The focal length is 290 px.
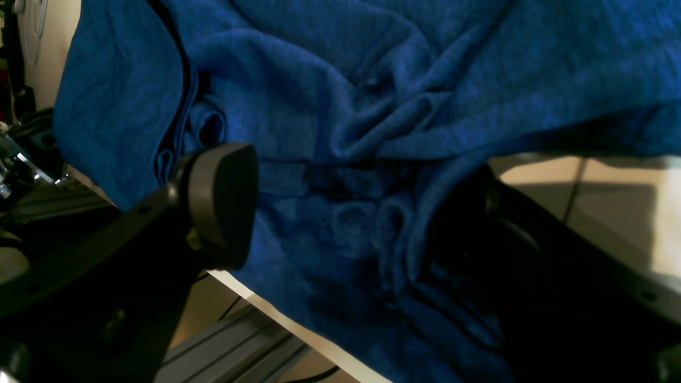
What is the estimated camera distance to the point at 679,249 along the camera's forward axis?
82 millimetres
